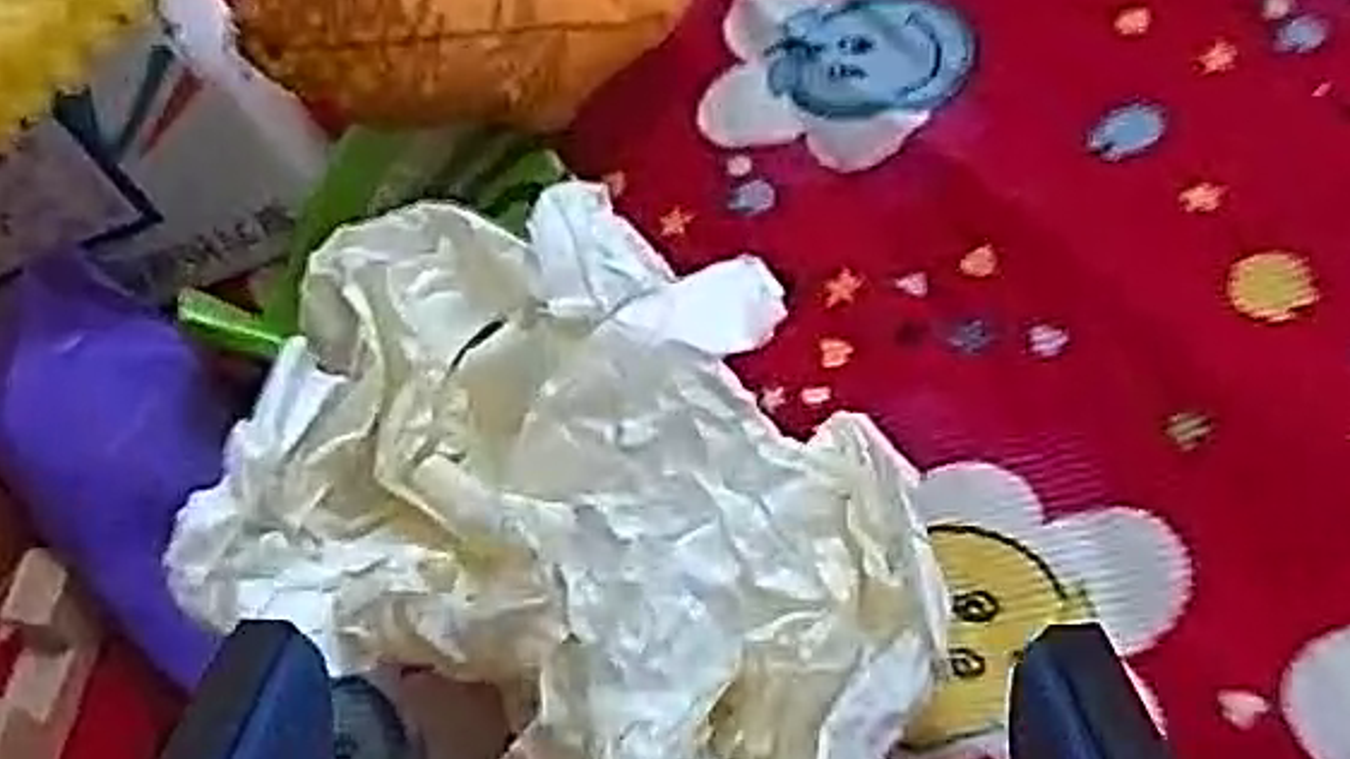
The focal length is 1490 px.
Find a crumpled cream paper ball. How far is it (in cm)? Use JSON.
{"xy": [587, 479], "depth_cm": 12.4}
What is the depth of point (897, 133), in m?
0.186
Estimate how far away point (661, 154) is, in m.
0.202
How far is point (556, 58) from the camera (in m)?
0.188
